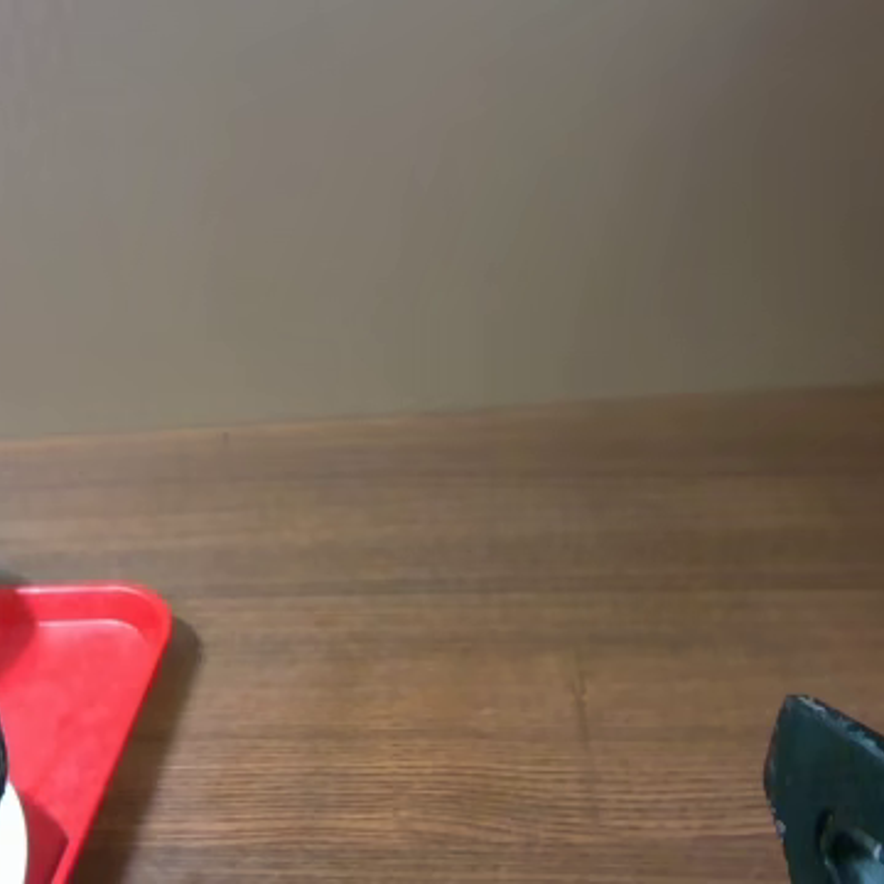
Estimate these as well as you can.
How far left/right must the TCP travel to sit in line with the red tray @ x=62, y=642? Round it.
Left by 0.16 metres.
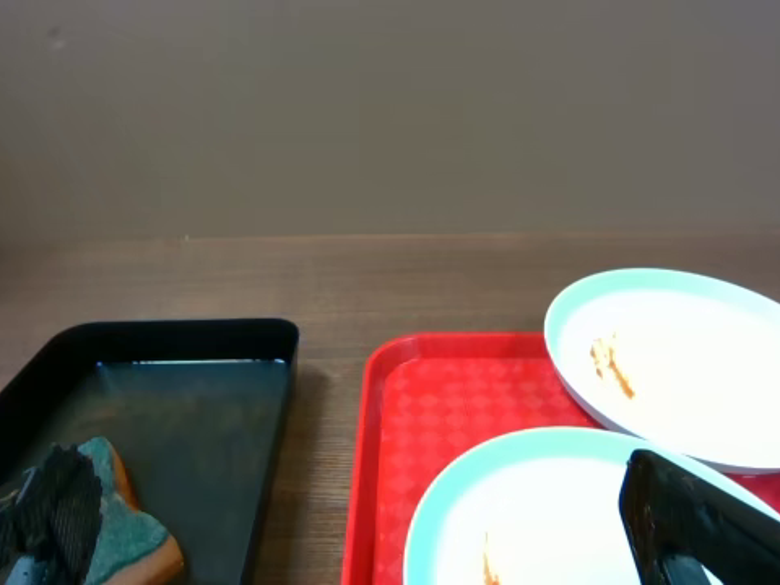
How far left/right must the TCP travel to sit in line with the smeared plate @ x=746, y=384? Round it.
Right by 0.26 metres.
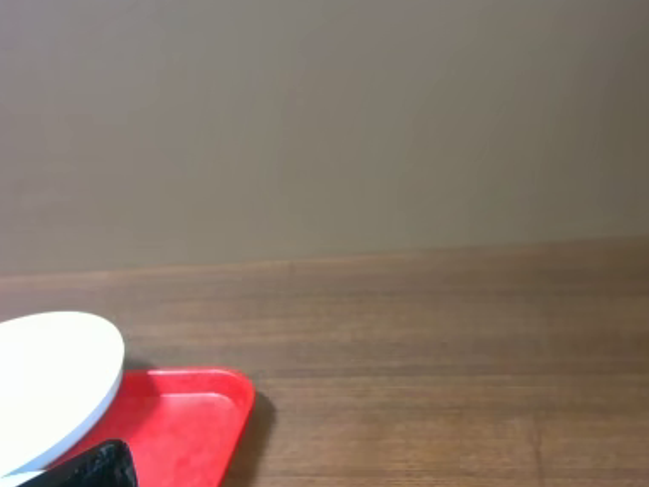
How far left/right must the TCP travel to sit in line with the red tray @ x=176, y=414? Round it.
Left by 0.16 metres.
